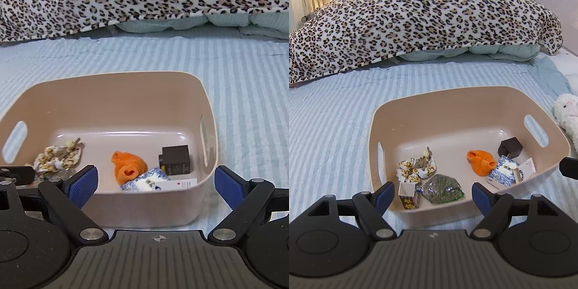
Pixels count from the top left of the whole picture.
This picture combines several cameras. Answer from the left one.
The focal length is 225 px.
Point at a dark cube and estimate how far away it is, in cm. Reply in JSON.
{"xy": [176, 160], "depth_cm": 30.8}
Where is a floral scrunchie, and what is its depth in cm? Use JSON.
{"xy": [59, 157], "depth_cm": 33.2}
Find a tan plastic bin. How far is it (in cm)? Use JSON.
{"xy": [119, 87], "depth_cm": 34.4}
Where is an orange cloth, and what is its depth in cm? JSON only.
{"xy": [127, 166], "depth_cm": 30.9}
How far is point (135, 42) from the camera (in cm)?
64.1
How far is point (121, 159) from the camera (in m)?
0.324
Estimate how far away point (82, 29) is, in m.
0.668
